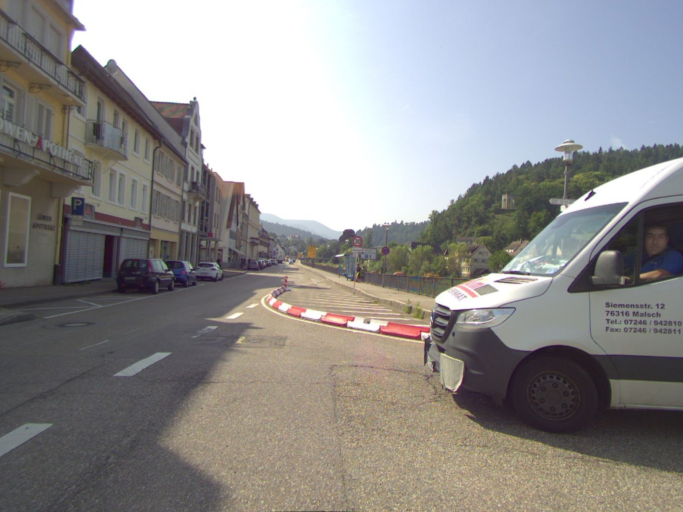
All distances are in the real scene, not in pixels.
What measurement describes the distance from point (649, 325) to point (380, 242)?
25.8 metres

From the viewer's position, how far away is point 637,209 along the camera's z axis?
3.91 metres

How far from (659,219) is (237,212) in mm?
75154

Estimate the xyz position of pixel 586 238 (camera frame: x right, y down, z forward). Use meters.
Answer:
(2.24, -0.15, 4.00)

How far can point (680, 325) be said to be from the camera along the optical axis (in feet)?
12.4

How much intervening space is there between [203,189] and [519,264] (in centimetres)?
4584

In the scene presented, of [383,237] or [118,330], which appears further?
[383,237]

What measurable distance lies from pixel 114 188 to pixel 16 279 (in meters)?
9.71

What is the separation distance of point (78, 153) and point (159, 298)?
8.43m

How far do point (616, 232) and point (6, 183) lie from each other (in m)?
16.8

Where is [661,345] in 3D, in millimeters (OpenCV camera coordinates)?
(2761, 747, 3804)

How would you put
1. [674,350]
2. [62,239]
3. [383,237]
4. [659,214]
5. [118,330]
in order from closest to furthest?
[674,350] < [659,214] < [118,330] < [62,239] < [383,237]

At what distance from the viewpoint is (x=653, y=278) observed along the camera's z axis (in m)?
4.03

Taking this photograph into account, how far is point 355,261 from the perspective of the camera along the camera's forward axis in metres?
38.8

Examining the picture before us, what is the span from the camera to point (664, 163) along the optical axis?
13.7 ft

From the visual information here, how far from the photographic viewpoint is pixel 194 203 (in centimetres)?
4190

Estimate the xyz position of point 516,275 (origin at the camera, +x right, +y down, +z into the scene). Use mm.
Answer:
(1783, 198, 4423)

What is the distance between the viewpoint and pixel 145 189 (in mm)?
27577

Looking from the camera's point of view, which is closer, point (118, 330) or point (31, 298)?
point (118, 330)

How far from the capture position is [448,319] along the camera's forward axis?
4.54 m

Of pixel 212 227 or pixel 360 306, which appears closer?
pixel 360 306

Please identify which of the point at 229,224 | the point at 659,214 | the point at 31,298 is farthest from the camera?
the point at 229,224

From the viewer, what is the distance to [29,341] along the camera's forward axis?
6.91 metres
